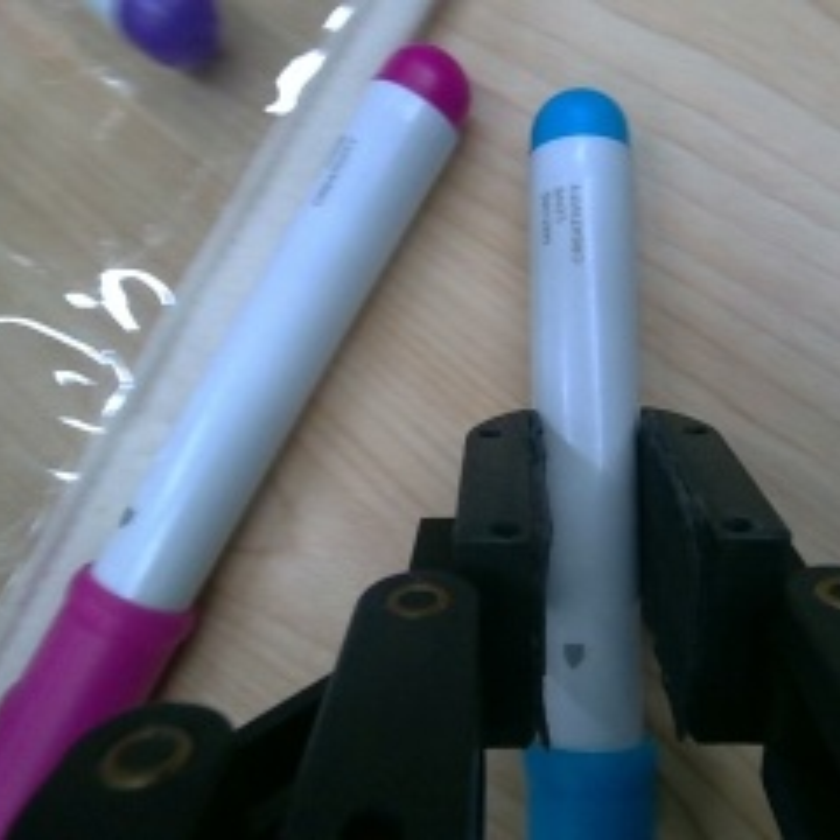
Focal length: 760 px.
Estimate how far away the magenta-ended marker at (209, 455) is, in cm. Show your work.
Actual size ≈ 1.4 cm
Endpoints: (173, 434), (257, 484)
Size in the image = √((257 - 173)² + (484 - 434)²) = 98 px
Distance from the camera = focal length × actual size / size in the image = 760 × 1.4 / 98 = 10.9 cm
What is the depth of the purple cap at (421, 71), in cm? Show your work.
Actual size ≈ 1.2 cm
Endpoints: (394, 54), (468, 101)
Size in the image = √((468 - 394)² + (101 - 54)²) = 88 px
Distance from the camera = focal length × actual size / size in the image = 760 × 1.2 / 88 = 10.4 cm
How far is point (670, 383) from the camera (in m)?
0.114
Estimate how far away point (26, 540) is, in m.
0.121
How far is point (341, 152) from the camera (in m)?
0.109
